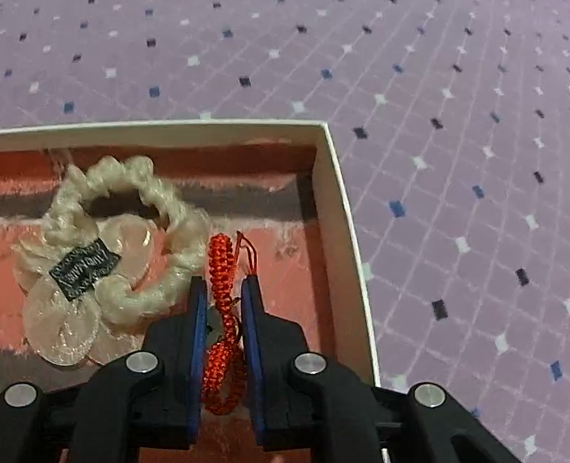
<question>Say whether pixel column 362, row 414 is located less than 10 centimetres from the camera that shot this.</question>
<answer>yep</answer>
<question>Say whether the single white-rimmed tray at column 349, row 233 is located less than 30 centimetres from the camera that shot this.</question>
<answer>yep</answer>
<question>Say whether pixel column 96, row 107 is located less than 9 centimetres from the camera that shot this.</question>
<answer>nope</answer>
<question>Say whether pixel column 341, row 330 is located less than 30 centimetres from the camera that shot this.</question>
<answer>yep</answer>
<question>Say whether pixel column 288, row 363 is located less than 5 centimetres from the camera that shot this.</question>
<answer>nope</answer>
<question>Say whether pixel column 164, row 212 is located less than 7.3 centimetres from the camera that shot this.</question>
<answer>nope</answer>
